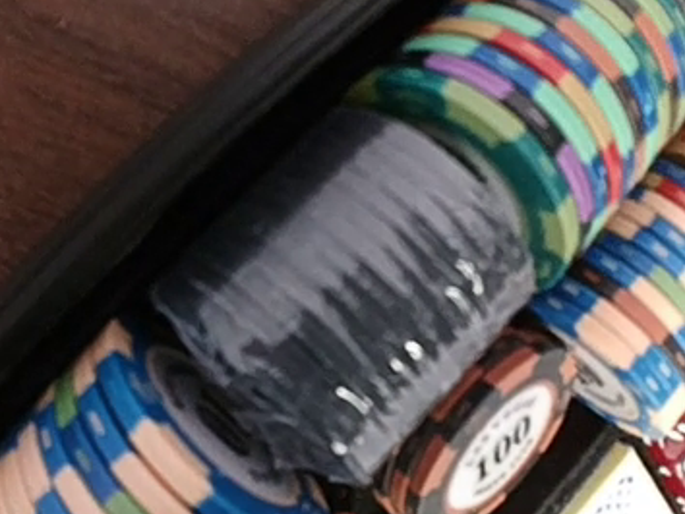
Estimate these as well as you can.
Query: Does pixel (x=649, y=404) lie farther from the camera than pixel (x=219, y=292)? Return a boolean.
Result: true
Query: What's the distance from my viewpoint to pixel (x=43, y=4)?
Result: roughly 8.6 cm
Query: So how far away from us is pixel (x=643, y=252) in this picture?
Result: roughly 9.6 cm
Query: how far is pixel (x=339, y=499) from pixel (x=142, y=319) in real life
Result: roughly 4.0 cm
Query: depth of pixel (x=339, y=499)
Result: roughly 9.1 cm
Query: Along the viewing direction, how far away is pixel (x=142, y=319)?
Result: roughly 7.6 cm
